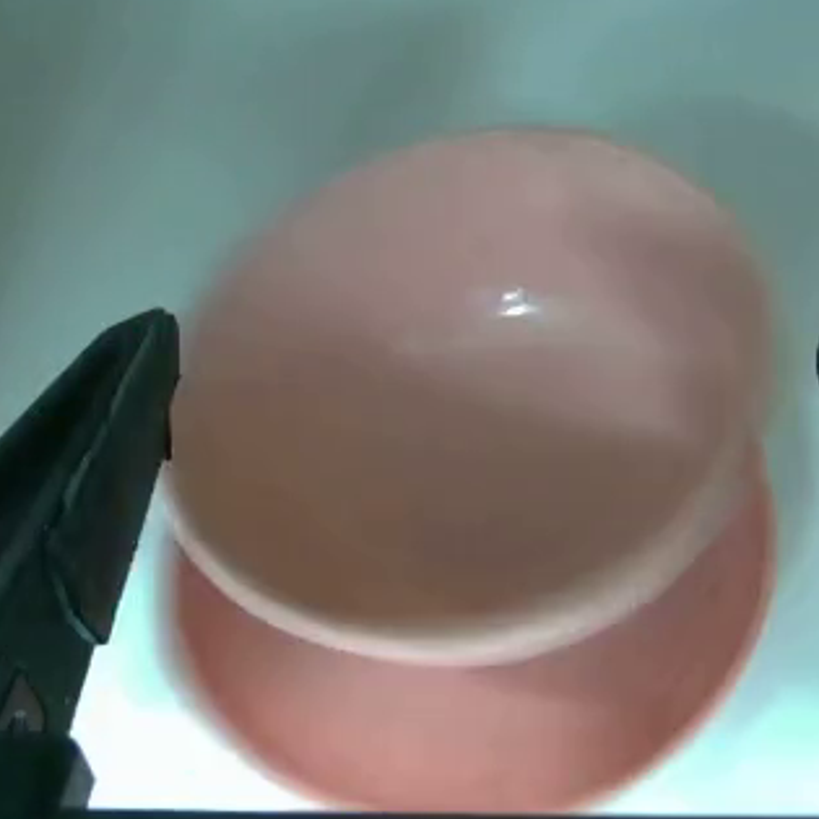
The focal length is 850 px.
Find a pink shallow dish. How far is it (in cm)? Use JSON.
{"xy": [552, 757], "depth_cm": 20.6}
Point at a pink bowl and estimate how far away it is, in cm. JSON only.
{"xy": [471, 404], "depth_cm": 25.2}
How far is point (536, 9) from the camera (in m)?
0.449
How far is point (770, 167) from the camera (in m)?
0.354
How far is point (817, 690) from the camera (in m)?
0.214
